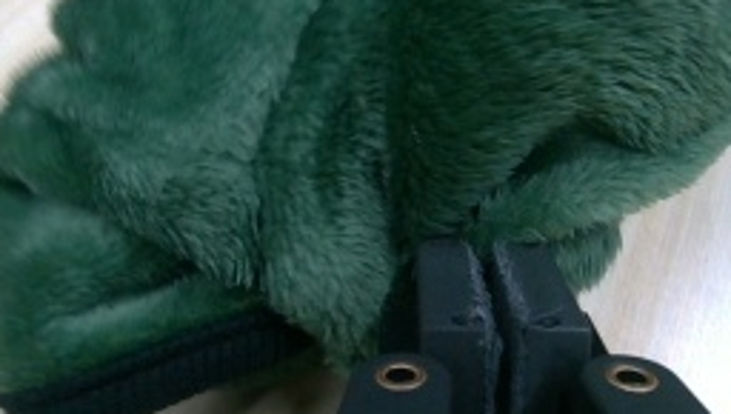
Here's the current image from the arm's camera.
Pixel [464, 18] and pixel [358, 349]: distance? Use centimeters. 5.2
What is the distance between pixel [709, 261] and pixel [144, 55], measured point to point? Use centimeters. 12.9
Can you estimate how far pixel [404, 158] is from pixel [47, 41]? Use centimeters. 15.3
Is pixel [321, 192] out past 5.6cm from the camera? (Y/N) Y.
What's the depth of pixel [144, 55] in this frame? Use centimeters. 10.2
